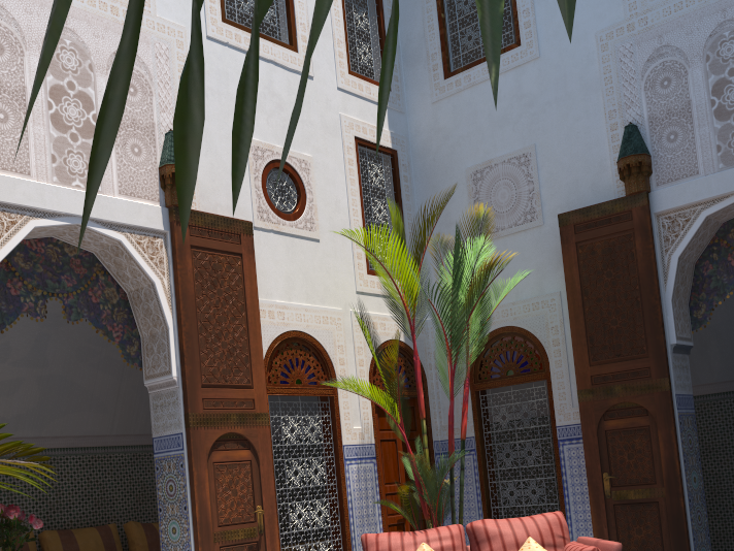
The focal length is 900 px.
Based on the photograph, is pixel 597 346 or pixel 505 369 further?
pixel 505 369

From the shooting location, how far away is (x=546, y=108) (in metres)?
6.19

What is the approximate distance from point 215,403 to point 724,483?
181 inches

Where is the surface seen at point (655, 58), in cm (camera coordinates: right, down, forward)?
(174, -129, 573)

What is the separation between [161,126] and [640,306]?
2.98 m

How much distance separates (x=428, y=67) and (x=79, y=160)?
3.06 meters

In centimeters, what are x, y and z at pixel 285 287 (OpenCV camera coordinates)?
(-50, 8, 560)

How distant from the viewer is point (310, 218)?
591 cm

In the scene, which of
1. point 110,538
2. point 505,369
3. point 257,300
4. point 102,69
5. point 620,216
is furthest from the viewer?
point 110,538

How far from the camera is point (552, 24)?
246 inches

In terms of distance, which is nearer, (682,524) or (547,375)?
(682,524)

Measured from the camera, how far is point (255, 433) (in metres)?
5.05

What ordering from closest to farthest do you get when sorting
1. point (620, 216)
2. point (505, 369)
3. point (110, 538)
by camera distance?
point (620, 216)
point (505, 369)
point (110, 538)

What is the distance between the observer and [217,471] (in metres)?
4.80

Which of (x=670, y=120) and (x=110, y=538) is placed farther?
(x=110, y=538)

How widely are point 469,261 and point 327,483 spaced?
1.66 meters

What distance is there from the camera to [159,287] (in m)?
4.87

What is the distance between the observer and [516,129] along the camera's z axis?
20.8ft

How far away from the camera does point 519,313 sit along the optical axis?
20.1 ft

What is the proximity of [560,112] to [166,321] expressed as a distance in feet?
9.70

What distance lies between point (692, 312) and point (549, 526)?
1811mm

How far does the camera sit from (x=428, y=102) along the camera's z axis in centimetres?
687

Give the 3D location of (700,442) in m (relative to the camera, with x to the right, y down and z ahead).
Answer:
(2.80, 1.39, 7.48)
